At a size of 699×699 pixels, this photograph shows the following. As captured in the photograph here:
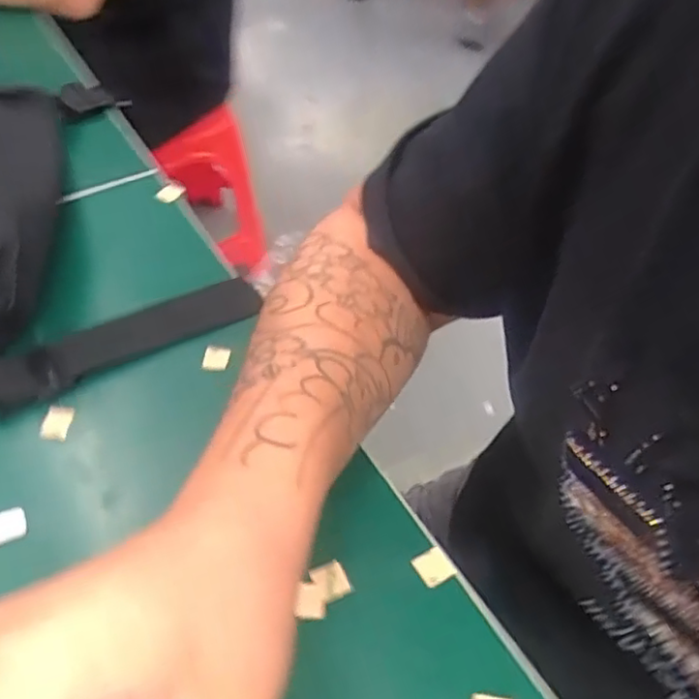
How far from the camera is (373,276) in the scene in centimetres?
33.6

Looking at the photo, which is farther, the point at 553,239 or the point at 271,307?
the point at 271,307

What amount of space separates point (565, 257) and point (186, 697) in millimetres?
203

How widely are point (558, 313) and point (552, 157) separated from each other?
6.5cm

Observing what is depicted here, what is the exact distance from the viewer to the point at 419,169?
1.085 ft

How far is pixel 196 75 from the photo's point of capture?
1075 millimetres

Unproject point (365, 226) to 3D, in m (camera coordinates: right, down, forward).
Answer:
(0.008, -0.068, 0.352)

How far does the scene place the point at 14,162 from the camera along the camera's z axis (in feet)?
1.413

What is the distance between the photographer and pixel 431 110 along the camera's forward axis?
8.132 feet

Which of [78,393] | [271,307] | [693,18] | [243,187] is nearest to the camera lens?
[693,18]

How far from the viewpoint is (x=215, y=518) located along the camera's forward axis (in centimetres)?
20.1

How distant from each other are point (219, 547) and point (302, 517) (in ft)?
0.122

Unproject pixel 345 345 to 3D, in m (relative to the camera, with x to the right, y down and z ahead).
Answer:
(-0.002, -0.002, 0.297)

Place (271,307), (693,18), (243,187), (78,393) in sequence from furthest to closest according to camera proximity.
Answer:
1. (243,187)
2. (78,393)
3. (271,307)
4. (693,18)

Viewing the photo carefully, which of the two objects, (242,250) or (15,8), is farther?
(242,250)

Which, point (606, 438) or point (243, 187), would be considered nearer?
point (606, 438)

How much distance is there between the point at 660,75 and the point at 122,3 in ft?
3.053

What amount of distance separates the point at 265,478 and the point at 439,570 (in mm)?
139

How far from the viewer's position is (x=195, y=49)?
1.047 meters

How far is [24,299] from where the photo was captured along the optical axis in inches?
15.53

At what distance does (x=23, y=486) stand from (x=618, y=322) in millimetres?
314

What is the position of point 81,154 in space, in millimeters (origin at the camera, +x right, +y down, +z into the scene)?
(-216, -157, 501)

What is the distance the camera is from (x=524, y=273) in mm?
296
